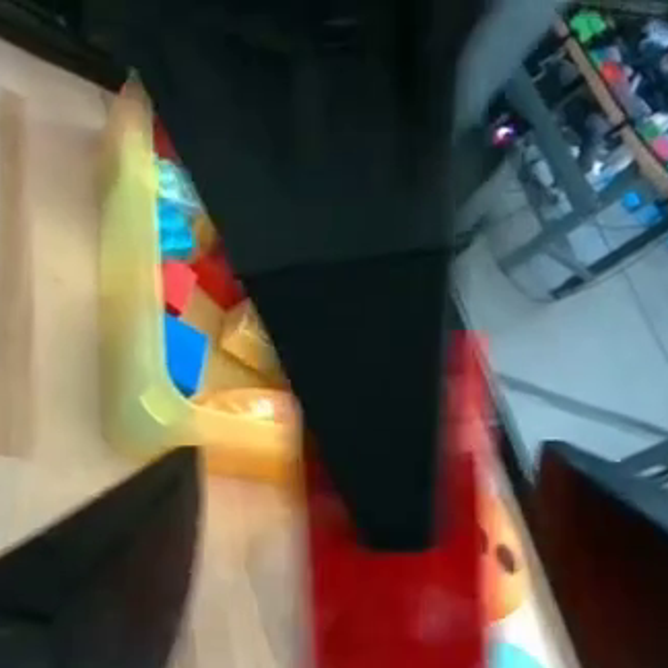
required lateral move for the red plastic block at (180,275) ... Left
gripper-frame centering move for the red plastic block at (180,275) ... Left by 8.9 cm, down by 2.7 cm
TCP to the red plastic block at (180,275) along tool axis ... 26.8 cm
